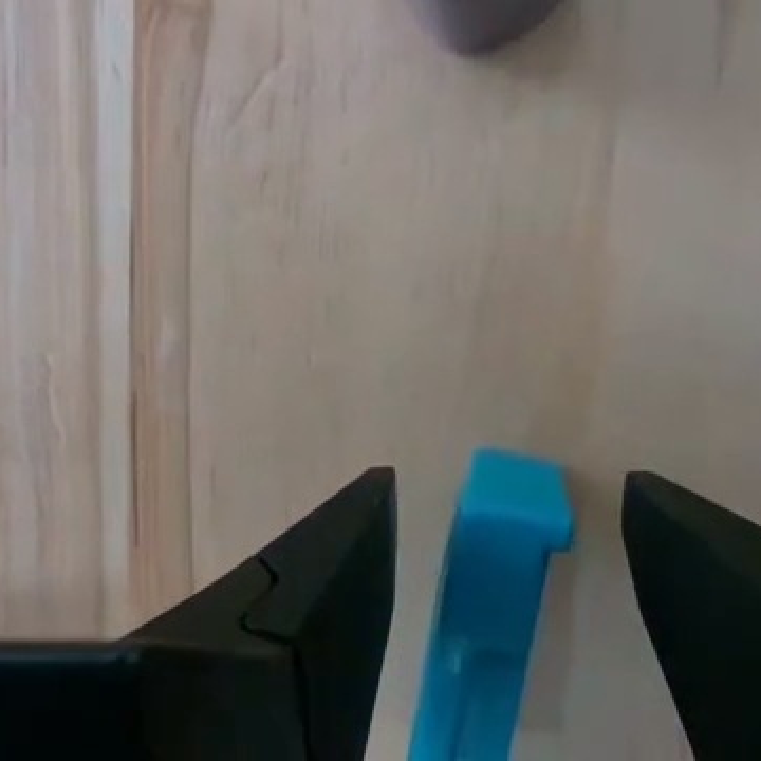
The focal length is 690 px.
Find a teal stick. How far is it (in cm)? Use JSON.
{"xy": [489, 614], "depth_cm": 10.0}
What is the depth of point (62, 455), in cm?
13.2
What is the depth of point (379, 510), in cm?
8.7
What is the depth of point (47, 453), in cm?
13.2
